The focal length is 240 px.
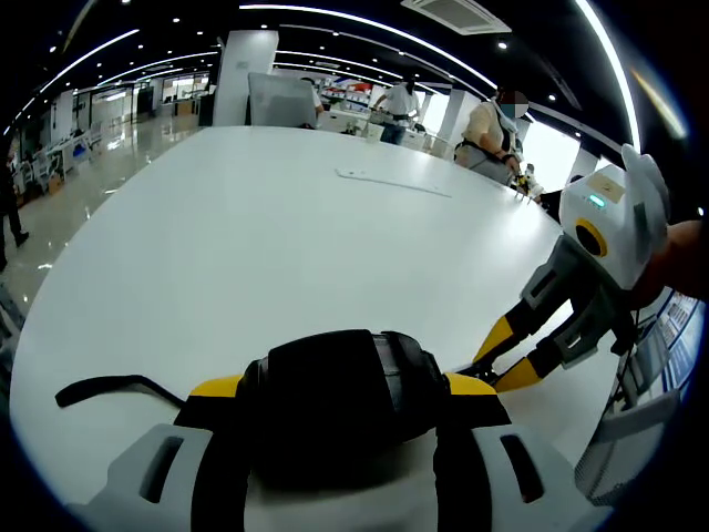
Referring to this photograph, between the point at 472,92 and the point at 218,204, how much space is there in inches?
254.98

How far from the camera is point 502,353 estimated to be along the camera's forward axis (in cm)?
15.6

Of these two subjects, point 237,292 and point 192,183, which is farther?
point 192,183

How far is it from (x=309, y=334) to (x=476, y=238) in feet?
1.202

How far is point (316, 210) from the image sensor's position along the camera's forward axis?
0.322 m

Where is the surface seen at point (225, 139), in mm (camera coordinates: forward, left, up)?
(582, 396, 424)

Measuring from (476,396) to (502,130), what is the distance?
1679 mm

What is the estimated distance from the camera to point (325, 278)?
0.223 m

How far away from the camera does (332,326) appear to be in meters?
0.186

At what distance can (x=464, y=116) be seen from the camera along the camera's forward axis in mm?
4349

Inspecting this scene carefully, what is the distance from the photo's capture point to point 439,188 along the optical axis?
58.5 centimetres

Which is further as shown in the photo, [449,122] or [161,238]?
[449,122]

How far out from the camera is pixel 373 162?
618 mm

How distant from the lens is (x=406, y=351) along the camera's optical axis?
8.0 cm

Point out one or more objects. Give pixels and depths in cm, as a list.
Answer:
- black tape measure (334, 405): 6.3 cm

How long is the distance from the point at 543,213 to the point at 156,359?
1.823 m

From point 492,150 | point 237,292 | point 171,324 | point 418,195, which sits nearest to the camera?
point 171,324

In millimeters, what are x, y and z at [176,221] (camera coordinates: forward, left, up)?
(236, 222, 66)
